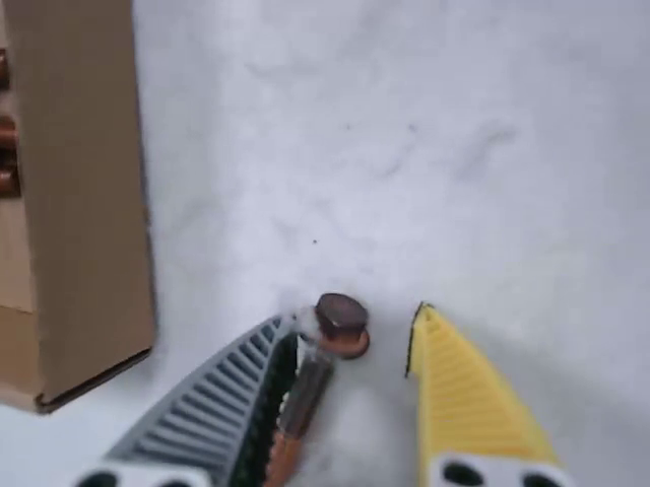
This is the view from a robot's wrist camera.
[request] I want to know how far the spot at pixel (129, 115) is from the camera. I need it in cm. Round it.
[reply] 14 cm
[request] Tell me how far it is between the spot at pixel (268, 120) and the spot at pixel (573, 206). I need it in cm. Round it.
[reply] 8 cm
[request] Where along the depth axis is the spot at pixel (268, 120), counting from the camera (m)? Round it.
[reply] 0.13 m
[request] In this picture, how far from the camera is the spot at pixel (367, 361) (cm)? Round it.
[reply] 13 cm
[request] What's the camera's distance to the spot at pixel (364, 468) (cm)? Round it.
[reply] 14 cm
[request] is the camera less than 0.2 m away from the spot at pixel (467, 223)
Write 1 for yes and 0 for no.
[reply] 1
